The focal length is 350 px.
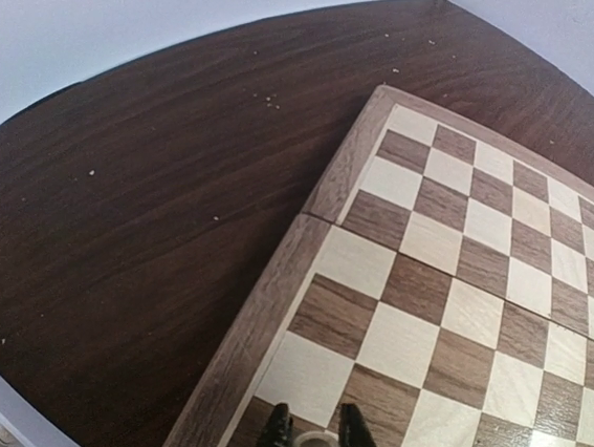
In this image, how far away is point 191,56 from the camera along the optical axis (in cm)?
30.6

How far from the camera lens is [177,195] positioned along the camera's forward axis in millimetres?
207

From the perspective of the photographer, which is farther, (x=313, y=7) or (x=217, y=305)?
(x=313, y=7)

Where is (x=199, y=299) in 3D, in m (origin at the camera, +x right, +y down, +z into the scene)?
(-0.049, 0.038, 0.170)

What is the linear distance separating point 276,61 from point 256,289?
0.238 m

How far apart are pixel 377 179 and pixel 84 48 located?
1.032 feet

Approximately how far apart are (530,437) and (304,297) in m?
0.124

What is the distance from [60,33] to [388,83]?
319 mm

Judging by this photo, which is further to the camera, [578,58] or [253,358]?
[578,58]

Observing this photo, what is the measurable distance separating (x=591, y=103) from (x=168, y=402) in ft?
1.937

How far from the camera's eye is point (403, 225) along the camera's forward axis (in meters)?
0.174

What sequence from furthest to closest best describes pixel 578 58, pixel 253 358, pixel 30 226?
pixel 578 58, pixel 30 226, pixel 253 358

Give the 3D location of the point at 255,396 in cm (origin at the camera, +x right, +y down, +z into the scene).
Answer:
(-1.7, 6.5, 12.3)

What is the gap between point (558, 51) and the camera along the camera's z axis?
444mm

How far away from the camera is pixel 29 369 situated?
0.137 meters

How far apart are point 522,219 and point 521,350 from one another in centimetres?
8.4

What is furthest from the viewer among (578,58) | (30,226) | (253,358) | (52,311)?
(578,58)

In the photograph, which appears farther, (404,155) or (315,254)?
(404,155)

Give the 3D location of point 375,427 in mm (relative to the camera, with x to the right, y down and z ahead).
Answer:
(30, 78, 118)

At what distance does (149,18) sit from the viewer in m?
0.308

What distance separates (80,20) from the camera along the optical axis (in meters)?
0.260

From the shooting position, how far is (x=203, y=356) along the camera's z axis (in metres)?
0.154

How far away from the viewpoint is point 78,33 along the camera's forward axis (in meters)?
0.267
